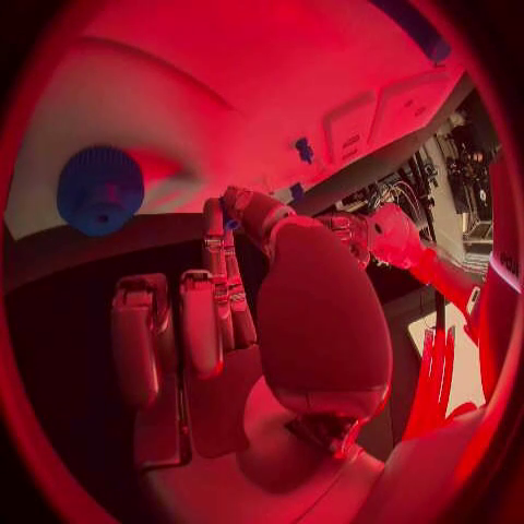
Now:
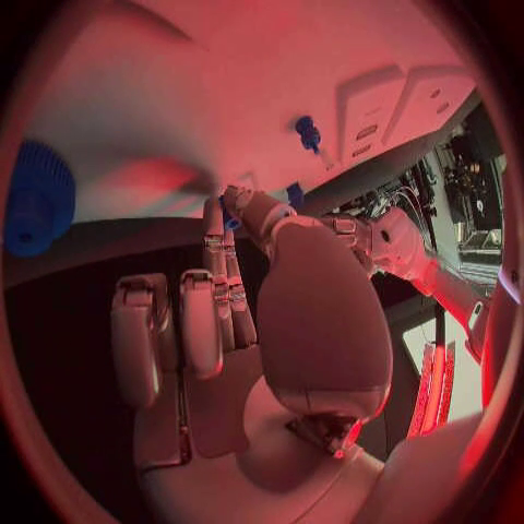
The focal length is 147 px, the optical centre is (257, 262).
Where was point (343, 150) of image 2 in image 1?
[332, 157]
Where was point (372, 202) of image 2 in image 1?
[375, 194]
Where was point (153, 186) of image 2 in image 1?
[194, 190]
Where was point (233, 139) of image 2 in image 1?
[251, 159]
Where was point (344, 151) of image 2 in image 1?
[334, 157]
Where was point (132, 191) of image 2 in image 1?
[179, 194]
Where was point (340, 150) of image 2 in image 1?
[330, 157]
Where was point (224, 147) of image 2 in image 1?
[245, 164]
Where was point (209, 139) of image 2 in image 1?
[236, 160]
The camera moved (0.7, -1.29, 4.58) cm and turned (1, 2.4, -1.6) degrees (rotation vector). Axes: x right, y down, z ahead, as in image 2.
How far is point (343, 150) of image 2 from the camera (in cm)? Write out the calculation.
Same point in image 1: (332, 157)
Lens distortion: too large to triangulate
Depth ≈ 12.3 cm
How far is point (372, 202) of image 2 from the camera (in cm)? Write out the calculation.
Same point in image 1: (375, 194)
Lens distortion: too large to triangulate
Depth ≈ 111.5 cm
